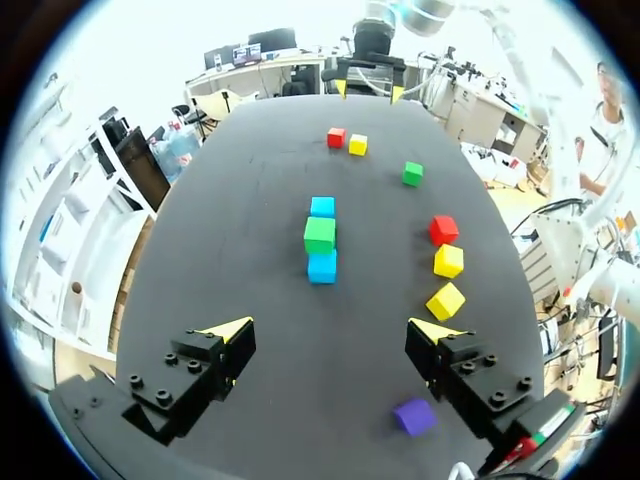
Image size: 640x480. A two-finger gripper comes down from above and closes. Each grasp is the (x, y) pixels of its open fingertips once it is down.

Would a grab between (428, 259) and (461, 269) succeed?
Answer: Yes

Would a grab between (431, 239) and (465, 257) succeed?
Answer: No

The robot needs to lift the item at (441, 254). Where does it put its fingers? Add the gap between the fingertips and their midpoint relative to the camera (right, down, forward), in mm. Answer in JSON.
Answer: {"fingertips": [[431, 251], [456, 281]], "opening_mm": 54, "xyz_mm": [152, 29, 252]}

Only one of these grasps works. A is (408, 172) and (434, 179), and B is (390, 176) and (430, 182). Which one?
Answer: B

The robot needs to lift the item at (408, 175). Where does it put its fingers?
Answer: [[396, 174], [424, 182]]

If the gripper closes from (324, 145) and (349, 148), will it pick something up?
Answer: No

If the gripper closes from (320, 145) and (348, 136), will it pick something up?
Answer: Yes

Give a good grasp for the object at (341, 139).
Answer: [[324, 139], [348, 143]]

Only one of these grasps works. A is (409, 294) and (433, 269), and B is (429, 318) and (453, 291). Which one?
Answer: B

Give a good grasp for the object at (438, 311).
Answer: [[420, 323], [461, 288]]

